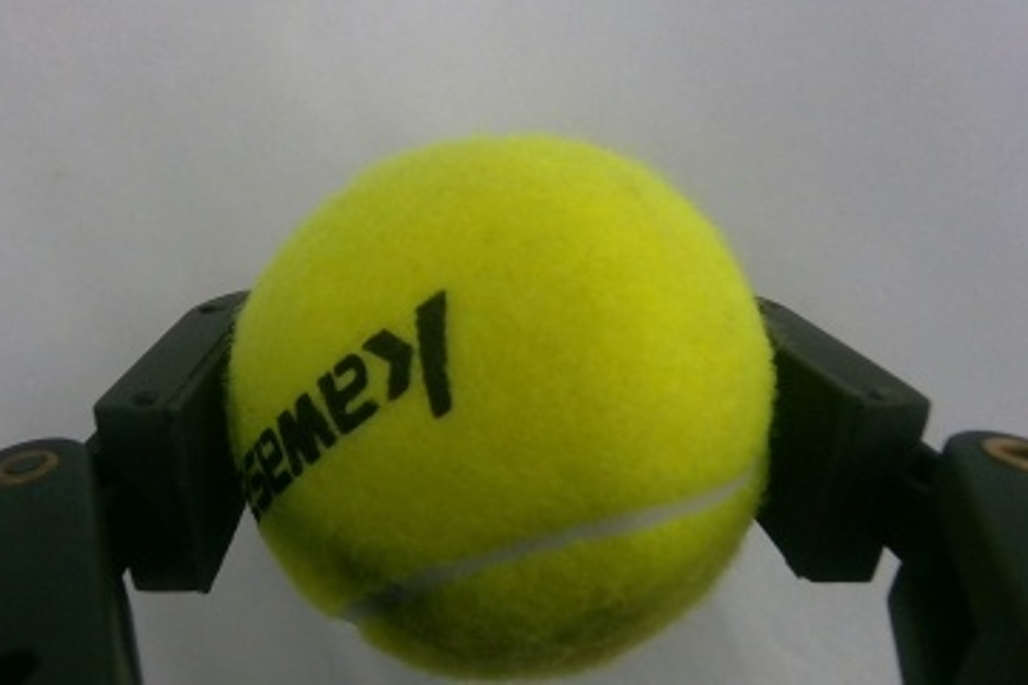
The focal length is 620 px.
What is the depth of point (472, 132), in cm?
13.3
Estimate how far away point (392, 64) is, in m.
0.134
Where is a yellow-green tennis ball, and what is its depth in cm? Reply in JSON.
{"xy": [501, 366], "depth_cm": 6.0}
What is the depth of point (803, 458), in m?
0.079
